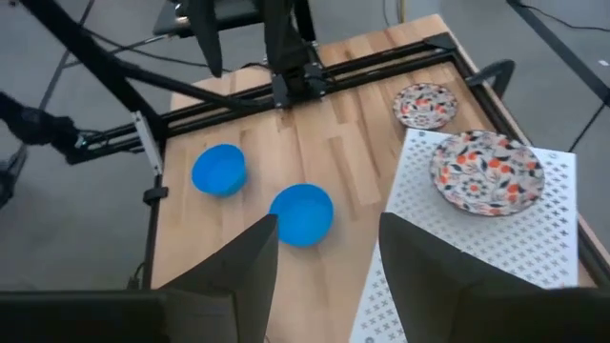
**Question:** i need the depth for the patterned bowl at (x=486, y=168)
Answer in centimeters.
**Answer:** I'd estimate 38.6 cm.

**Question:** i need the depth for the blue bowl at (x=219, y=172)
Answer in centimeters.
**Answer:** I'd estimate 68.6 cm.

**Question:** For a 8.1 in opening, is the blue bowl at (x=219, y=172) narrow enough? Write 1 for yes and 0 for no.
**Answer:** 1

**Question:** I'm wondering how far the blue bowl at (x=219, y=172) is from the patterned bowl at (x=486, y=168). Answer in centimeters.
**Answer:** Around 51.4 cm.

